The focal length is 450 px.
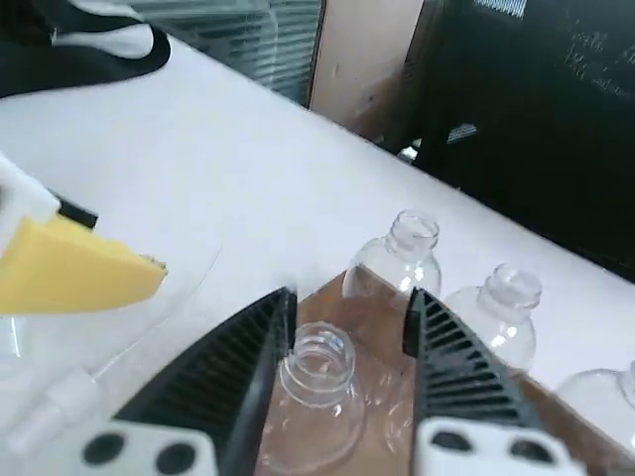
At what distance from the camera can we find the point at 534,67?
47.6cm

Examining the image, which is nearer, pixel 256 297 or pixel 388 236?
pixel 388 236

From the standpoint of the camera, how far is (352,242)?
0.349m

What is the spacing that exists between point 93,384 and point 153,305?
56 millimetres

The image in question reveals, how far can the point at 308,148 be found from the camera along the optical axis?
450 millimetres

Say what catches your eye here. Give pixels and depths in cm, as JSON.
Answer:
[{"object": "dark panel", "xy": [536, 89], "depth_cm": 49.0}]

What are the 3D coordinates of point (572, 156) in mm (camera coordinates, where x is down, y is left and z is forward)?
(-93, -277, 506)

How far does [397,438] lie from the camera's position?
0.758 feet

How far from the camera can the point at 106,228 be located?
1.000ft

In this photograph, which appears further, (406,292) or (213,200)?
(213,200)

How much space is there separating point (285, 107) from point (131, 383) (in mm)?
363

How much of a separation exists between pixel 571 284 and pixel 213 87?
16.26 inches

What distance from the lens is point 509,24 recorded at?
1.533 feet

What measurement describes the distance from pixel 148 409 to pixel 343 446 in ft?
0.523

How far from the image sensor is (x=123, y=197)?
13.09 inches

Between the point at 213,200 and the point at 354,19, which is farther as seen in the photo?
the point at 354,19

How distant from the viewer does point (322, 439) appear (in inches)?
8.69

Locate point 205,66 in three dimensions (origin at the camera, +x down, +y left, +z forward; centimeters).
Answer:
(-21.0, 14.8, 54.9)
